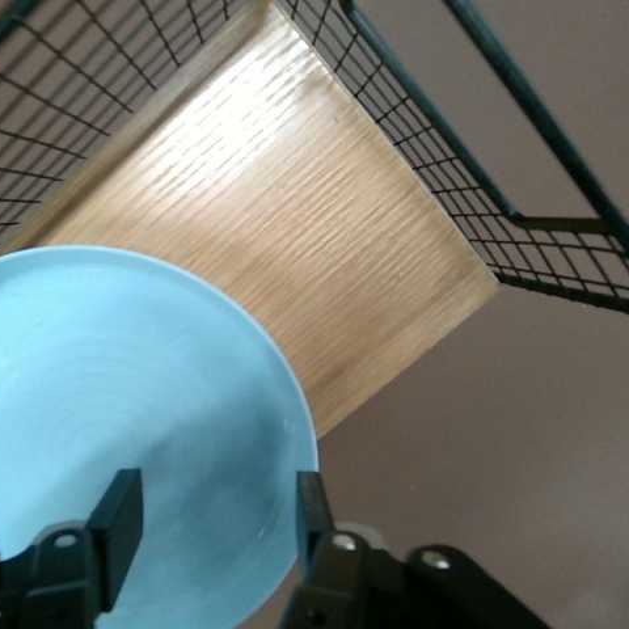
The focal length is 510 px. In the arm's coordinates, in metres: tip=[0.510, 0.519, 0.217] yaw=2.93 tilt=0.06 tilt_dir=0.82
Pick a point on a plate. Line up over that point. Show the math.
Plate: at (30, 395)
Where the gripper would land: (233, 435)
Error right in the picture: about -0.086 m
Error up in the picture: about 0.018 m
Picture right, in the arm's axes = (cos(yaw), sin(yaw)) = (cos(2.93), sin(2.93)) = (-0.978, 0.210)
Picture up, in the arm's axes = (-sin(yaw), cos(yaw)) = (-0.210, -0.978)
Move = error right * picture right + error up * picture up = -0.086 * (-0.978, 0.210) + 0.018 * (-0.210, -0.978) = (0.080, -0.036) m
New position = tip + move = (0.510, 0.519) + (0.080, -0.036) = (0.590, 0.483) m
Length of the move = sqrt(0.080^2 + (-0.036)^2) = 0.088 m
Lined up before the move (within 0.02 m)? 0.088 >= 0.02, so no
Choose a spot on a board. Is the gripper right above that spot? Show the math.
Board: at (266, 223)
Where the gripper would land: (233, 435)
Error right in the picture: about 0.016 m
Error up in the picture: about 0.089 m
Picture right, in the arm's axes = (cos(yaw), sin(yaw)) = (cos(2.93), sin(2.93)) = (-0.978, 0.210)
Picture up, in the arm's axes = (-sin(yaw), cos(yaw)) = (-0.210, -0.978)
Move = error right * picture right + error up * picture up = 0.016 * (-0.978, 0.210) + 0.089 * (-0.210, -0.978) = (-0.034, -0.084) m
New position = tip + move = (0.510, 0.519) + (-0.034, -0.084) = (0.476, 0.435) m
Length of the move = sqrt((-0.034)^2 + (-0.084)^2) = 0.091 m
Lined up (within 0.02 m)? 0.091 >= 0.02, so no
